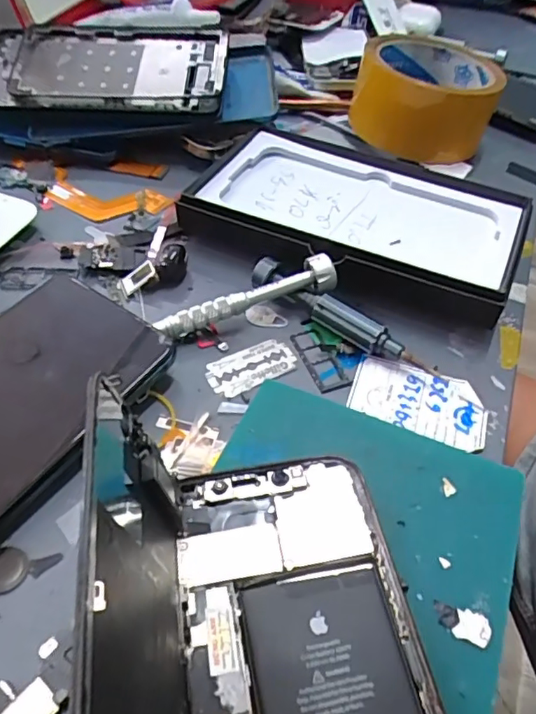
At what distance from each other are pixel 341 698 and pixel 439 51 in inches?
16.39

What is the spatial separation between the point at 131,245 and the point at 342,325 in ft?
0.417

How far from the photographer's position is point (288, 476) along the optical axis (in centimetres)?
19.4

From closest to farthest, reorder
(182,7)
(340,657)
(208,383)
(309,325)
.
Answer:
1. (340,657)
2. (208,383)
3. (309,325)
4. (182,7)

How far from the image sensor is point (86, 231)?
31.6 centimetres

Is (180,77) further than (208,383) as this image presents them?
Yes

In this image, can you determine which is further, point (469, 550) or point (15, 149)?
point (15, 149)

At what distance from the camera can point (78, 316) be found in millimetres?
246

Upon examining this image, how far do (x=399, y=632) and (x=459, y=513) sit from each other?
0.050 m

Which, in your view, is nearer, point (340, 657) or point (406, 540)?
point (340, 657)

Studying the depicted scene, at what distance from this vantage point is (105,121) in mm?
353

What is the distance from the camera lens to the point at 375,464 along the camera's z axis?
207 mm

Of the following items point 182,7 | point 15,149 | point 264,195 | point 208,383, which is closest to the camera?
point 208,383

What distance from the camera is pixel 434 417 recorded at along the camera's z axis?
9.59 inches

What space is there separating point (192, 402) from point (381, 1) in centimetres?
45.4

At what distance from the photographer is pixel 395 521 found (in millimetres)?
192

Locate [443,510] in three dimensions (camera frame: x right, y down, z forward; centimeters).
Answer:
(6.2, 5.4, 19.7)

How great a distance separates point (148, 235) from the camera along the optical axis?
319 millimetres

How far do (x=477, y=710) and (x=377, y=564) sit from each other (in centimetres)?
4.6

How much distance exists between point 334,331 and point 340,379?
0.083ft

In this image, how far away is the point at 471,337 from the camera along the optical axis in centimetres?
27.7

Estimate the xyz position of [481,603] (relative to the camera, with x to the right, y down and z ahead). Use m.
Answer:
(0.067, 0.078, 0.175)

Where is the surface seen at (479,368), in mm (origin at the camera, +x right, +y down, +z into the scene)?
(101, 5, 264)
